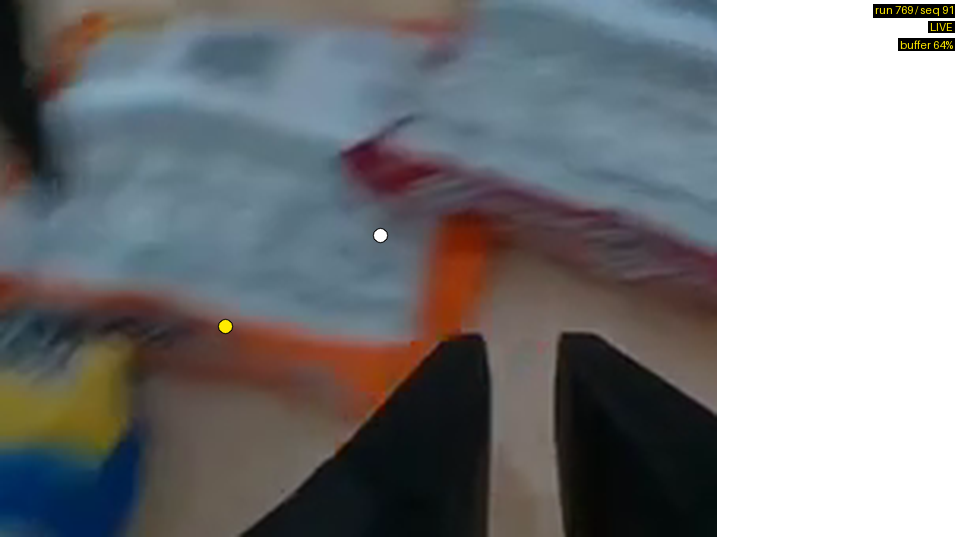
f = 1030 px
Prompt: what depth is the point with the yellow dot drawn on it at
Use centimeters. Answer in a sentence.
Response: The distance between the lens and the point with the yellow dot drawn on it is 27.4 centimeters.

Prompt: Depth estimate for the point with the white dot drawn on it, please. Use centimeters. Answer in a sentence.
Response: The point with the white dot drawn on it has a depth from the camera of 27.9 centimeters.

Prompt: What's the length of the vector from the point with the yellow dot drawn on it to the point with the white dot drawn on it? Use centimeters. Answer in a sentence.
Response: The point with the yellow dot drawn on it and the point with the white dot drawn on it are 4.8 centimeters apart.

